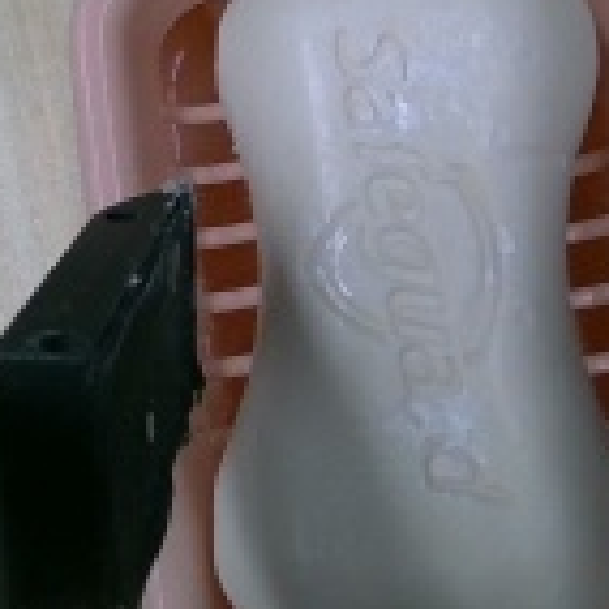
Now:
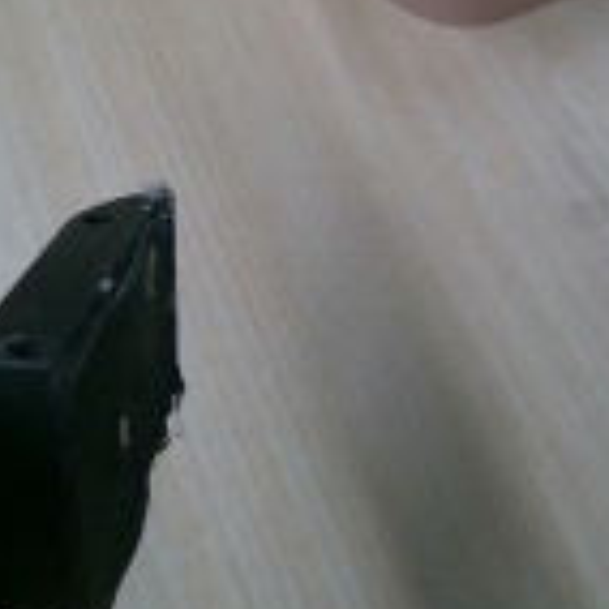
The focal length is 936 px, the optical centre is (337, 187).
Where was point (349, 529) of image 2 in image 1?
out of view
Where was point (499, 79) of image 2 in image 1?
out of view
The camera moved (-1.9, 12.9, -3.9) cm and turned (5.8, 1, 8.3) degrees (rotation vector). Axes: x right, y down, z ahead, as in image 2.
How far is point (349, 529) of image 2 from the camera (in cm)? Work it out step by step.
Same point in image 1: out of view, so can't triangulate
Estimated depth ~ 14.7 cm
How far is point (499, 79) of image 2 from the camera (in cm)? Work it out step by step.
Same point in image 1: out of view, so can't triangulate
Estimated depth ~ 16.9 cm
